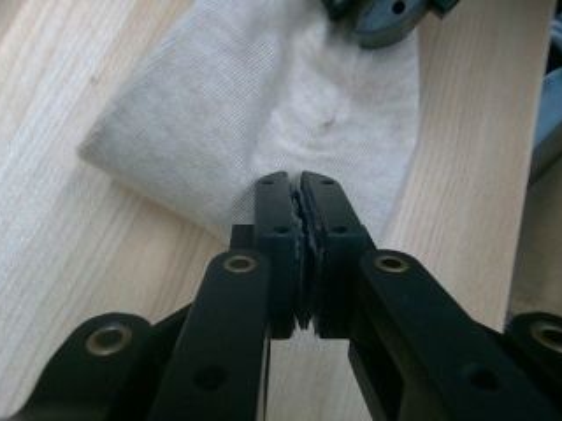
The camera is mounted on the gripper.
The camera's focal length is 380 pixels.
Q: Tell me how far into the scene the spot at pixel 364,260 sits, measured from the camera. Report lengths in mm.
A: It's about 72 millimetres away.
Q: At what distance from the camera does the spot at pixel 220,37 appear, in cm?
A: I'd estimate 9.8 centimetres.
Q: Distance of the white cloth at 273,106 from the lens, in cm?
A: Estimated at 11.3 centimetres.
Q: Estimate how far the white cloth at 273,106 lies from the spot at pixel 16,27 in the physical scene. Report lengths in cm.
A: About 8.5 centimetres.
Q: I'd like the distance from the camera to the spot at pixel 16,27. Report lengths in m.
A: Somewhere near 0.116 metres.
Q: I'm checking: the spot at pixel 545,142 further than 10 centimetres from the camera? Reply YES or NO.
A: YES
